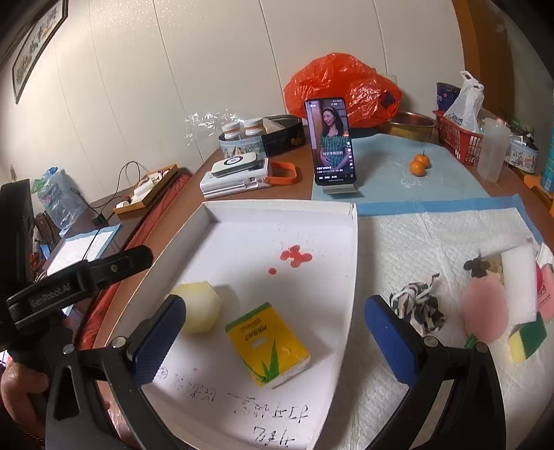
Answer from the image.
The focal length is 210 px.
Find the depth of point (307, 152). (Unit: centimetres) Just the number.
52

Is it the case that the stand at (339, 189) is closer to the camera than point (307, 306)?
no

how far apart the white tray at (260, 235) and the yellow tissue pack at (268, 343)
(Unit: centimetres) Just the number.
18

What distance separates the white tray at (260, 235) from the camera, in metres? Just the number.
0.32

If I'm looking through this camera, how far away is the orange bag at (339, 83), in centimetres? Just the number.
41

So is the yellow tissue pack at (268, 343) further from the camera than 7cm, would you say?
yes

